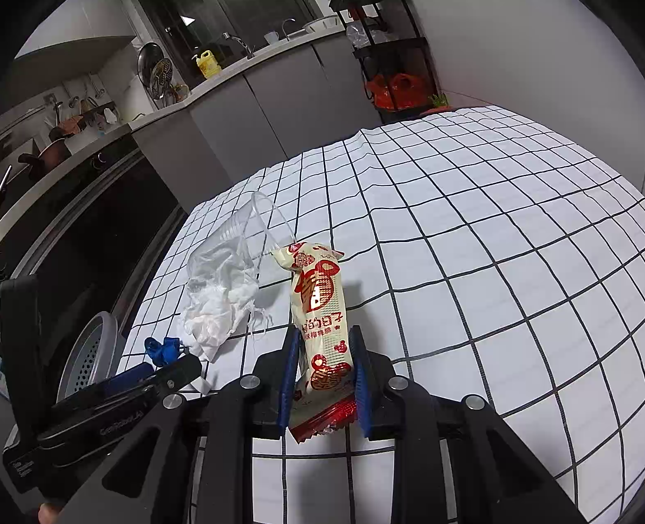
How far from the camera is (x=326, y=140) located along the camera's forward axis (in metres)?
1.217

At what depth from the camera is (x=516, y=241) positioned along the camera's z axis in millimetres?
149

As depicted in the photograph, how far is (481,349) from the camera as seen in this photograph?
4.46 inches

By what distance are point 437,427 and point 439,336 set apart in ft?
0.256

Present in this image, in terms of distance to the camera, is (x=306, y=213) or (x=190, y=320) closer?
(x=190, y=320)

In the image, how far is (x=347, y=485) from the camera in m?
0.088

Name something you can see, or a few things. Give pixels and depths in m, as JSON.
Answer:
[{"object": "snack wrapper", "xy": [320, 321], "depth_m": 0.100}, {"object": "checked tabletop", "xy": [466, 251], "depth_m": 0.163}]

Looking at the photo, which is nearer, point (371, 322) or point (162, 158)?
point (371, 322)

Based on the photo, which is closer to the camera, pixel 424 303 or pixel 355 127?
pixel 424 303

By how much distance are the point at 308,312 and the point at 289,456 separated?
0.290 feet

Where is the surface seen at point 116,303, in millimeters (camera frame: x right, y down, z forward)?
(-552, 101, 503)

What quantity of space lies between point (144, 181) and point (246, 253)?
81.1cm

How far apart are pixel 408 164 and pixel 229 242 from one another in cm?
22.3

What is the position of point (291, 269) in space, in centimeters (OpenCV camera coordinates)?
(-1.6, 0.4, 13.4)

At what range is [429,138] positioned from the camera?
1.036 feet

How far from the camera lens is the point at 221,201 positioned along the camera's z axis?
1.435 ft

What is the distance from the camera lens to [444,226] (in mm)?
189

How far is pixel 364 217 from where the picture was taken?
231 mm
